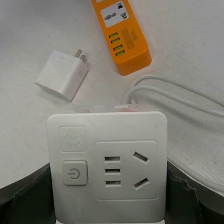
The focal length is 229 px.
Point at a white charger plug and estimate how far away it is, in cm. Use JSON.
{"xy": [63, 73], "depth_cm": 31.0}
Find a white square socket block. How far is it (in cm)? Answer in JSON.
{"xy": [107, 165], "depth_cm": 11.2}
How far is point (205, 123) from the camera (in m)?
0.274
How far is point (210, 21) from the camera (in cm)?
30.6
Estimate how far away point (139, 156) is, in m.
0.112
